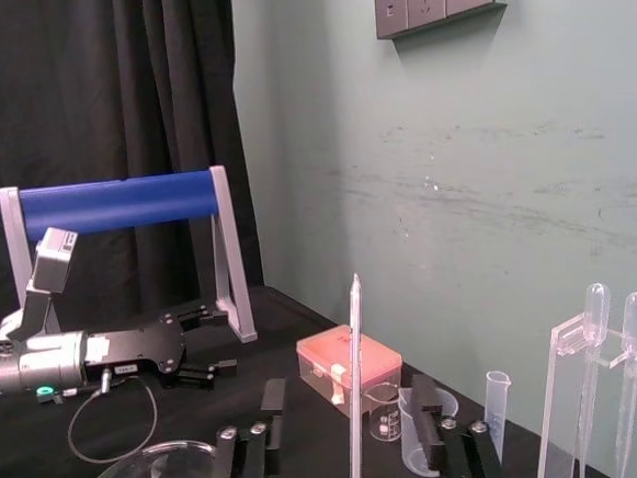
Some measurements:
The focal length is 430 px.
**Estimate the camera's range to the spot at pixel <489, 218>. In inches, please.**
I'd say 29.7 in.

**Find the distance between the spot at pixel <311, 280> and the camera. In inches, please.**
It's about 53.3 in away.

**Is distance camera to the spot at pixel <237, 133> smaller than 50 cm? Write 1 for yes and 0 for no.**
0

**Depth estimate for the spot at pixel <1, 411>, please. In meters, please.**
0.564 m from the camera.

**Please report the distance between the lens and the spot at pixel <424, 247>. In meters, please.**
It's about 0.904 m away.

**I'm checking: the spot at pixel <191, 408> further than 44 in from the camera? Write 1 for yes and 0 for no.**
0

